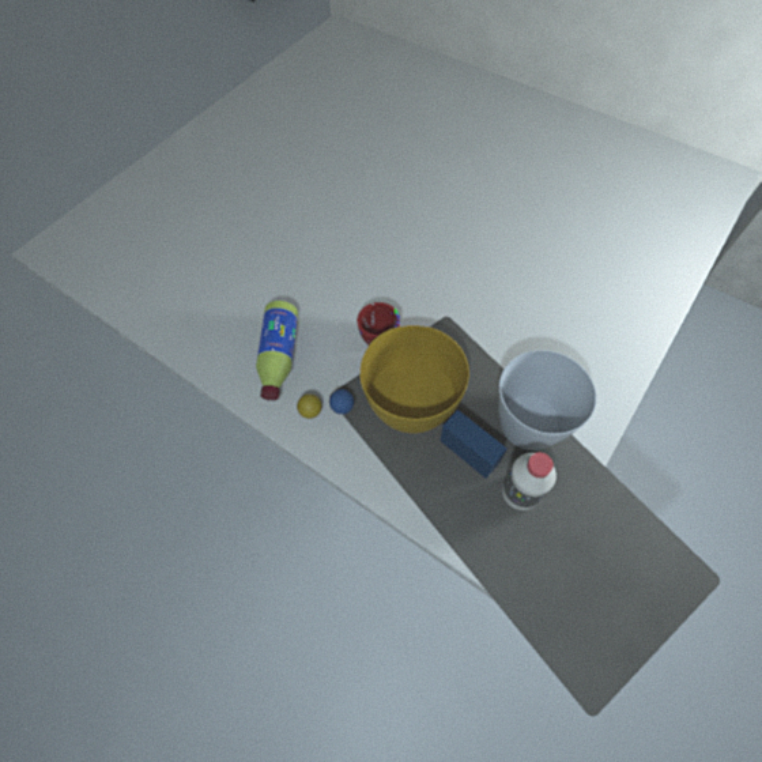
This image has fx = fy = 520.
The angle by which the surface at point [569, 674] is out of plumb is 90°.
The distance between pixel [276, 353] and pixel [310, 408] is 0.107 metres.
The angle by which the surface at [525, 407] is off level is 0°.
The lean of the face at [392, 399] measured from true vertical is 90°.
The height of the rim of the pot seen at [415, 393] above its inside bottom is 0.075 metres.
